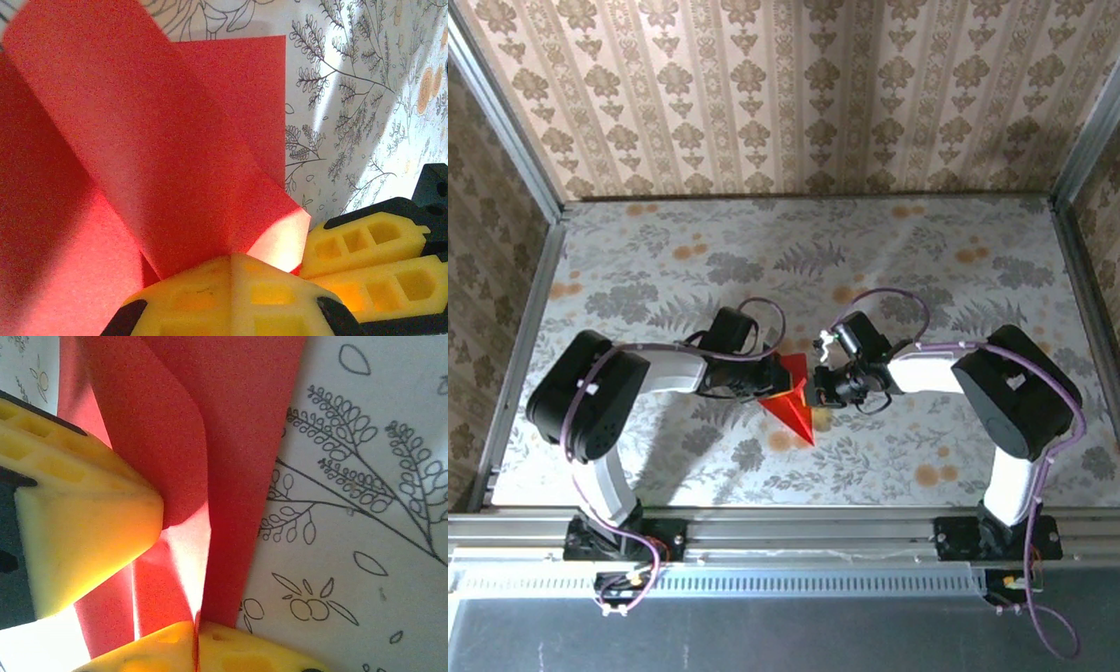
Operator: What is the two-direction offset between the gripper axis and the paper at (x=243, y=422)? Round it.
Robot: Jog 1 cm to the right and 6 cm up.
